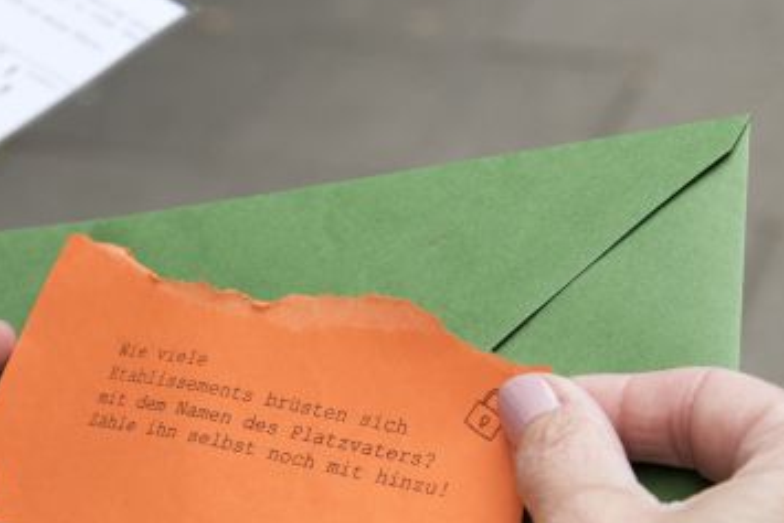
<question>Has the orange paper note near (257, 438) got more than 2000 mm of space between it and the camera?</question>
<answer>no</answer>
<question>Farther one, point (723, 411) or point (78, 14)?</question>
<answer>point (78, 14)</answer>
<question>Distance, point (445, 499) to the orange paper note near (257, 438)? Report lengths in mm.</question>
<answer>46</answer>
